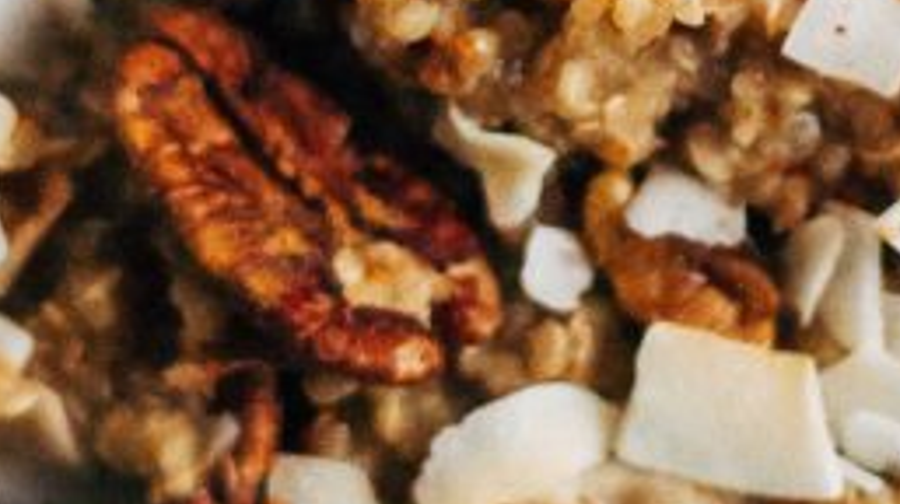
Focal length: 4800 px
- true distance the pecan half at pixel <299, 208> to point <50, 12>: 2 cm.
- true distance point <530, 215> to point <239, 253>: 2 cm.
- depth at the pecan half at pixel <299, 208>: 30 cm.
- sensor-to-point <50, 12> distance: 31 cm.
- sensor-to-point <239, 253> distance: 30 cm.
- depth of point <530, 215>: 30 cm.
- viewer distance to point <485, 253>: 30 cm.
